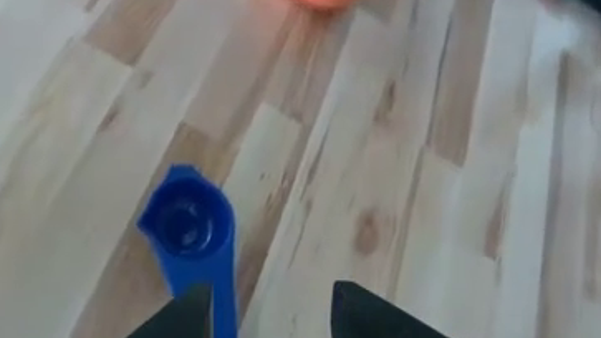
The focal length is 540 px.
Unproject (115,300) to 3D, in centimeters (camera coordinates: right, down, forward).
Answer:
(-10.5, 7.5, 28.9)

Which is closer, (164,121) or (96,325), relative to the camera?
(96,325)

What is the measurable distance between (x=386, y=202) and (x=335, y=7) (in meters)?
0.170

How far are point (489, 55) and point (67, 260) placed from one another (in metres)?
0.433

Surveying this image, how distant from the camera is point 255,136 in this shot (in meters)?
0.381

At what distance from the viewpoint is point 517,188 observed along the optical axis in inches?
19.14

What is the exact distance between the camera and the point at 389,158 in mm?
432

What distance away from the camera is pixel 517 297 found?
43.4 centimetres

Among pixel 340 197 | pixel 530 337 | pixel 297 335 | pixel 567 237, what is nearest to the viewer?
pixel 297 335

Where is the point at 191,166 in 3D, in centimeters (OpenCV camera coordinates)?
(-6.7, -0.1, 32.3)

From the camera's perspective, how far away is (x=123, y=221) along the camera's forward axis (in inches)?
12.22

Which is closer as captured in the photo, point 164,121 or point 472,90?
point 164,121

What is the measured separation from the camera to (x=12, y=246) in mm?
275

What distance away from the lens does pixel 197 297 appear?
94 mm

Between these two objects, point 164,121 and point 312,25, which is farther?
point 312,25

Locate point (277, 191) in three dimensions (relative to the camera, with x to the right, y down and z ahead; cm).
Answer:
(-1.7, 1.6, 37.1)

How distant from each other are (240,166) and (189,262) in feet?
0.293

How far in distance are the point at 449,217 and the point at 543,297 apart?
10.1cm

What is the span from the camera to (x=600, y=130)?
0.580m

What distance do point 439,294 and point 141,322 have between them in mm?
219

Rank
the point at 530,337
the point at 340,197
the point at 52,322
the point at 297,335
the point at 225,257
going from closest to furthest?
the point at 52,322 → the point at 225,257 → the point at 297,335 → the point at 340,197 → the point at 530,337

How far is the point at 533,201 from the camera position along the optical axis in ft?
1.608

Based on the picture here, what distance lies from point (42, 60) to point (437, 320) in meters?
0.321
